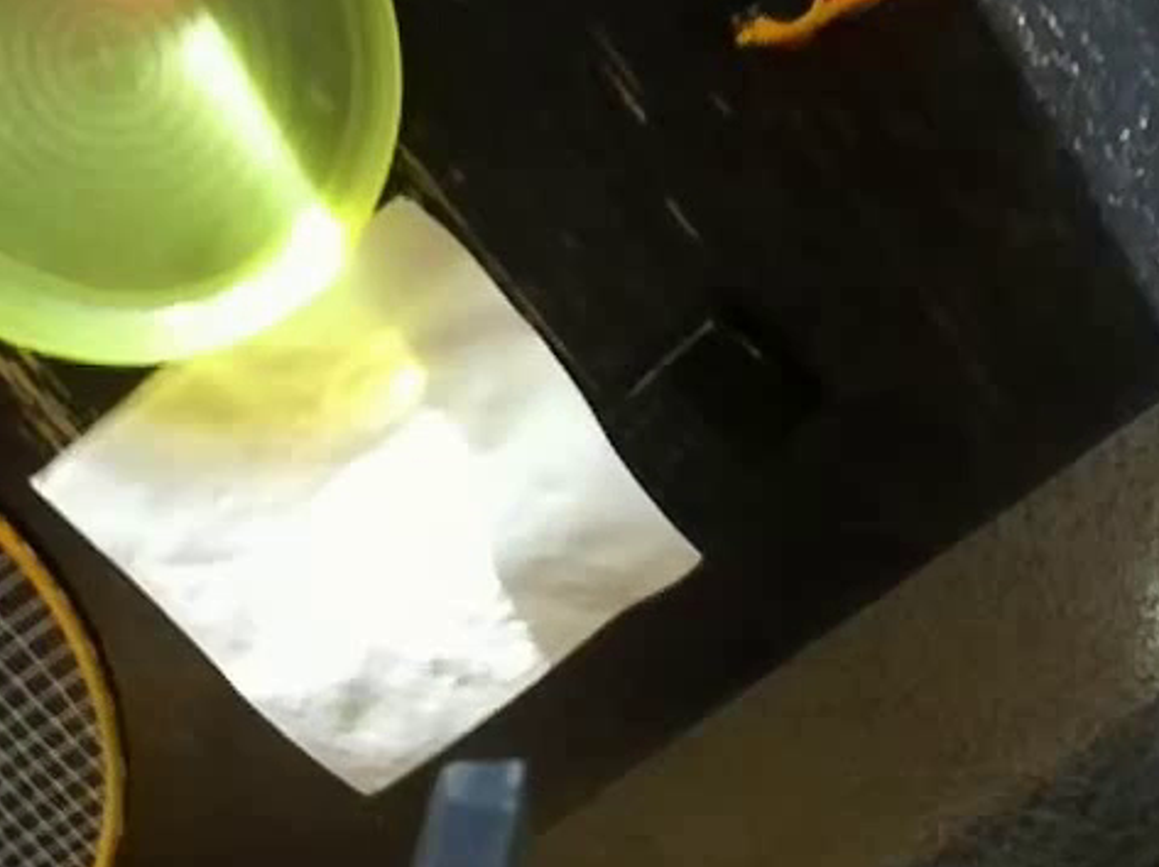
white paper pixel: <373, 552>
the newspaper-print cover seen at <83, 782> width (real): not found
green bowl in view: yes
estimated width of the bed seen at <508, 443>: not in the image
